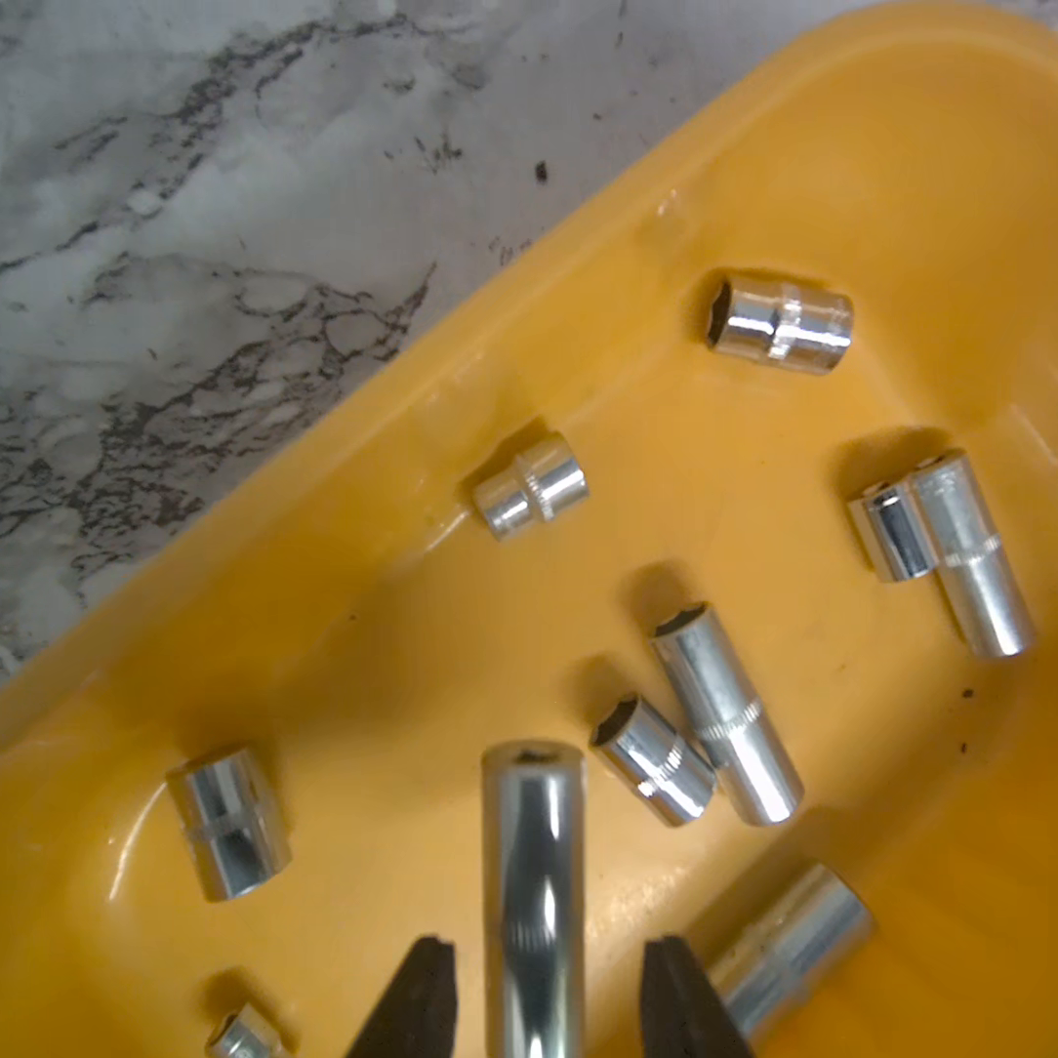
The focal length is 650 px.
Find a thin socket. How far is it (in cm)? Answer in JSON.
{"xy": [728, 717], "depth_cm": 14.2}
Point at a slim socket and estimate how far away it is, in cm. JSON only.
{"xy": [813, 924], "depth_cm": 14.9}
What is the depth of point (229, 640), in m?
0.119
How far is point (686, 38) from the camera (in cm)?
14.3
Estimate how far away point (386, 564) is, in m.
0.136
